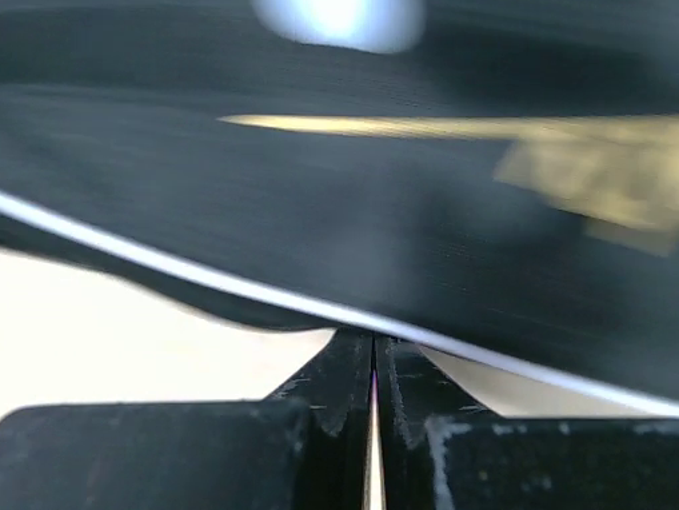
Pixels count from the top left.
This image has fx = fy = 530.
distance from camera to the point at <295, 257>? 137 mm
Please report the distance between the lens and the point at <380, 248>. 130 mm
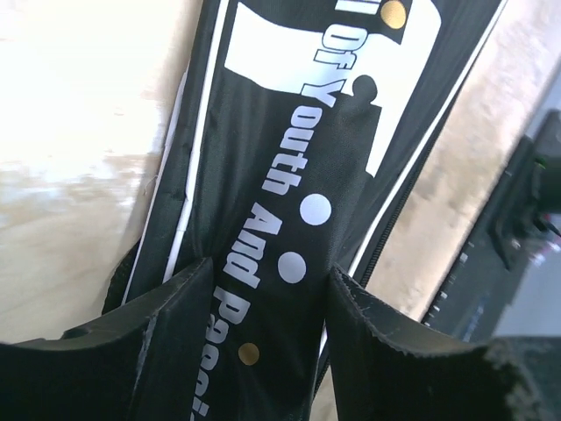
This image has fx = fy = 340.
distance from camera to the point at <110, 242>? 132 mm
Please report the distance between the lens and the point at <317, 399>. 211 mm
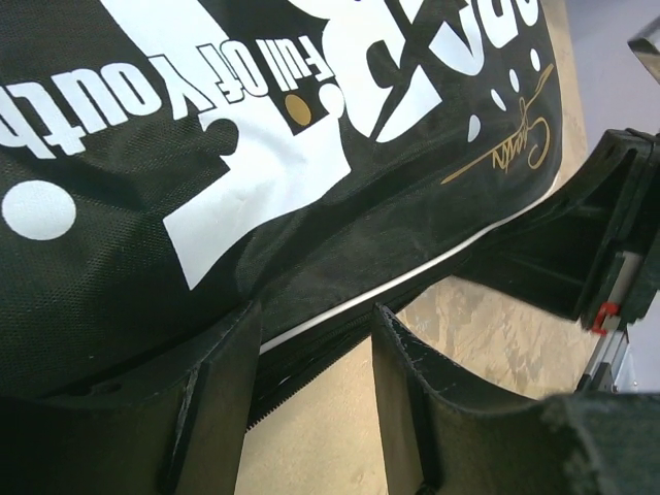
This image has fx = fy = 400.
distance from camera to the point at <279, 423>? 163 mm
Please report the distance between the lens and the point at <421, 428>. 69 mm
